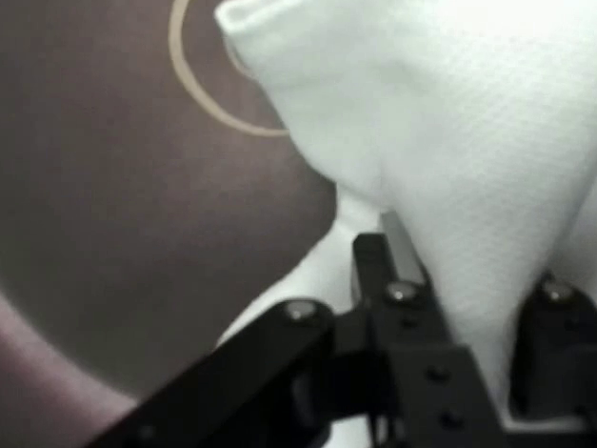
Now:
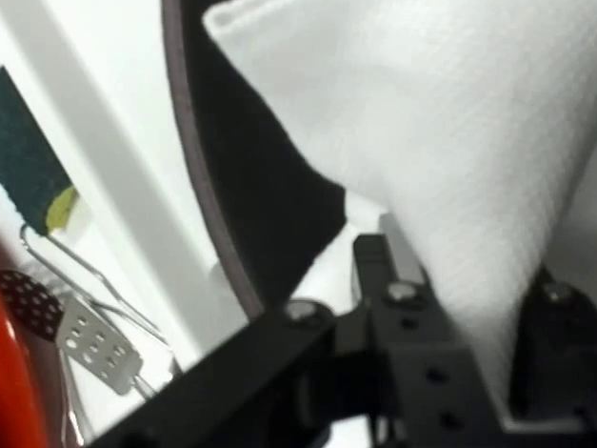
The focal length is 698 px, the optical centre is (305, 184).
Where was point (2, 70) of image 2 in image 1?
out of view
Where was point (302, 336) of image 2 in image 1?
on the gripper
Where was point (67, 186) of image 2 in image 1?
out of view
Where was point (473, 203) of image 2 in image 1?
moved
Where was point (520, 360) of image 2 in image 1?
on the gripper
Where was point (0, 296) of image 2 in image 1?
out of view
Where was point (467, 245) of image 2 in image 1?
moved
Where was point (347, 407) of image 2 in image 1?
on the gripper
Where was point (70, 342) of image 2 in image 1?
out of view
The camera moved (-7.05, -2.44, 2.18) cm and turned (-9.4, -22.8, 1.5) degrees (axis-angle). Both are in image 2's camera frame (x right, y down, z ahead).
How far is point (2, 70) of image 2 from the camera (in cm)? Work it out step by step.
In image 1: out of view, so can't triangulate
Depth by eye ~ 30.5 cm
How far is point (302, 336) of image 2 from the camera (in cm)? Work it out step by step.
In image 1: it moves with the camera, so can't triangulate
Depth by eye ~ 11.5 cm
